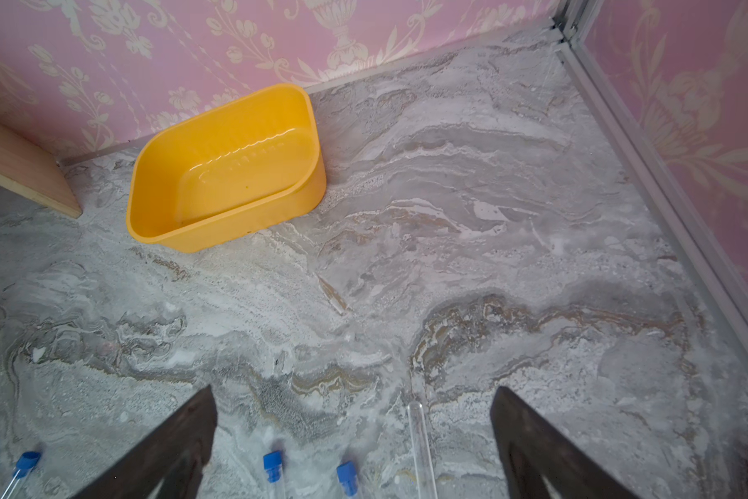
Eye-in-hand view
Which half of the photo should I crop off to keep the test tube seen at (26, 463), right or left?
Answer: Right
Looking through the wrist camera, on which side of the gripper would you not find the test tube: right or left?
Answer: Right
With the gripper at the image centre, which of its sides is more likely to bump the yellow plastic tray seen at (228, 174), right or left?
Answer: Left
